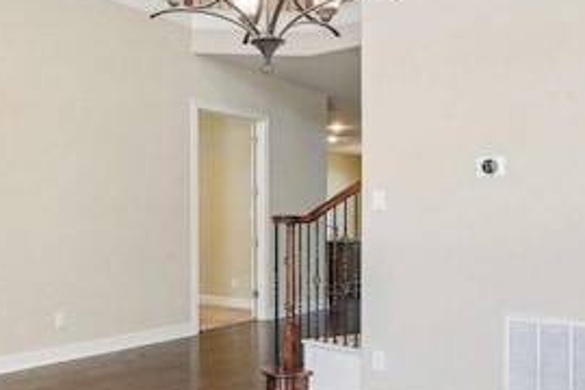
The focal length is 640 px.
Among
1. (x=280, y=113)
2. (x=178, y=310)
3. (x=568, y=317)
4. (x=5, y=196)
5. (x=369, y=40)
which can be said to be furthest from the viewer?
(x=280, y=113)

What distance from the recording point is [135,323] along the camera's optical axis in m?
5.74

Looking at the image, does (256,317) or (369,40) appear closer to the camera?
(369,40)

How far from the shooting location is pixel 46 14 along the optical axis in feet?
16.5

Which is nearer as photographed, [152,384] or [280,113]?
[152,384]

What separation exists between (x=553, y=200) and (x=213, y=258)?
17.7ft

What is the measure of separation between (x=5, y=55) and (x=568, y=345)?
4.23m

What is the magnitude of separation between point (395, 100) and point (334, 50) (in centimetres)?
226

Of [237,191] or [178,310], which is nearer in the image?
[178,310]

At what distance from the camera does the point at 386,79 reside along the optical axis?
386 cm

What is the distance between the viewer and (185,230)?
20.5ft

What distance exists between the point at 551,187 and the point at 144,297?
12.4ft

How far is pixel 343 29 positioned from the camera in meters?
5.74

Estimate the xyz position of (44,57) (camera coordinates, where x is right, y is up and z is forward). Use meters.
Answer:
(-2.01, 1.10, 5.02)

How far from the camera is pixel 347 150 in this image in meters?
14.7

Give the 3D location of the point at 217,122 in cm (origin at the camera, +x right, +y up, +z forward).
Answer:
(-98, 91, 811)

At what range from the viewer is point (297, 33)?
238 inches

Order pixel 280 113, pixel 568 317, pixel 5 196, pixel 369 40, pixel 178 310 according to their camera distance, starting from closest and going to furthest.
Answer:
pixel 568 317
pixel 369 40
pixel 5 196
pixel 178 310
pixel 280 113

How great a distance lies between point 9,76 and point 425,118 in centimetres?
313

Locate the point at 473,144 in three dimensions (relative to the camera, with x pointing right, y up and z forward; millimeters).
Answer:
(954, 270, 3571)

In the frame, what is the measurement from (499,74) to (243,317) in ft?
15.3

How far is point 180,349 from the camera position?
18.4 ft

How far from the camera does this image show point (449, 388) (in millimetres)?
3615
